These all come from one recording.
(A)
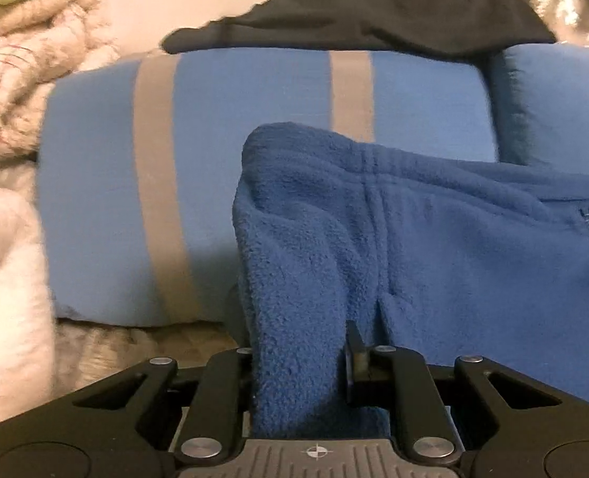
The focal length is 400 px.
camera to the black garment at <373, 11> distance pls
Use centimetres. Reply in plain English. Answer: I'd say 37.4 cm.
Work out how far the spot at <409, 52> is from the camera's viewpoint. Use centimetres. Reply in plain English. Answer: 36.8 cm from the camera.
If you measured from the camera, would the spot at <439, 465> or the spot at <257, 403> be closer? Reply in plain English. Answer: The spot at <439, 465> is nearer the lens.
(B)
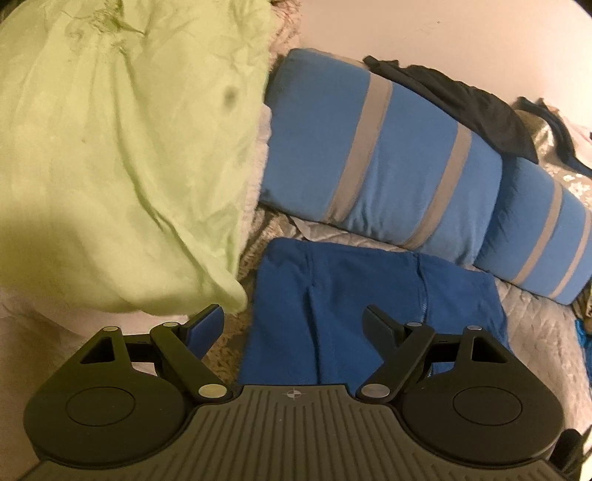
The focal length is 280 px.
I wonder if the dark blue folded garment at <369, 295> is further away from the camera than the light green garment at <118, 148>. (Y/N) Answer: Y
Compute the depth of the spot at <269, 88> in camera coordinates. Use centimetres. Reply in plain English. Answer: Maybe 42.8 cm.
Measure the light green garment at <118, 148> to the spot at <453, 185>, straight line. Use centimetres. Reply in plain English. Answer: ~54.2 cm
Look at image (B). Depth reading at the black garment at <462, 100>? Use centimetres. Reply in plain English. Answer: That's 43.5 cm.
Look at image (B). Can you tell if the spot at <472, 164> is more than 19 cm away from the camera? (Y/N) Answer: Y
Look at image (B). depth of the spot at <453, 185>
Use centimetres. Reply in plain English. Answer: I'd say 47.2 cm.
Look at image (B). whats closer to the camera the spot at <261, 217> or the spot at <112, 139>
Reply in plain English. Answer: The spot at <112, 139>.
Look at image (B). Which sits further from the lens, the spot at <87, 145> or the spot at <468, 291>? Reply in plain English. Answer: Farther: the spot at <468, 291>
